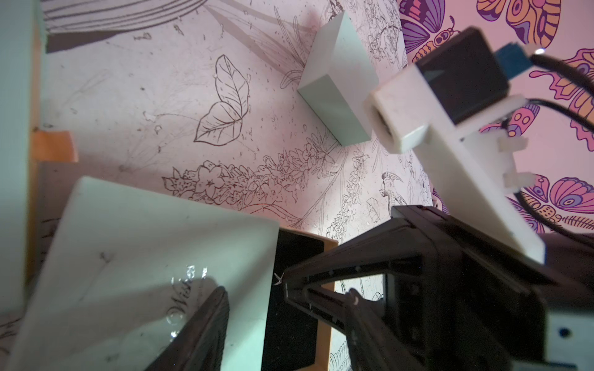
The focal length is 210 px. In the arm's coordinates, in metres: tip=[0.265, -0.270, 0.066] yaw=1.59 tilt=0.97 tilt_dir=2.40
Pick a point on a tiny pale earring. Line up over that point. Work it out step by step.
Tiny pale earring: pixel (279, 279)
Going straight down, the gripper lands at: (256, 288)
Gap right in the image ~ 0.028 m
Gap up in the image ~ -0.003 m
Image right, in the arm's axes = (cos(yaw), sin(yaw)) = (cos(1.59), sin(1.59)) = (-0.019, 1.000)
Image up, in the arm's axes = (-sin(yaw), cos(yaw)) = (-1.000, -0.019)
Move = gap right * image right + gap up * image up = 0.028 * (-0.019, 1.000) + (-0.003) * (-1.000, -0.019) = (0.002, 0.028) m
Goal = tip + move = (0.265, -0.270) + (0.002, 0.028) = (0.267, -0.242) m
Distance to move = sqrt(0.002**2 + 0.028**2) = 0.028 m
Lined up before the move (within 0.02 m)? 0.028 >= 0.02, so no
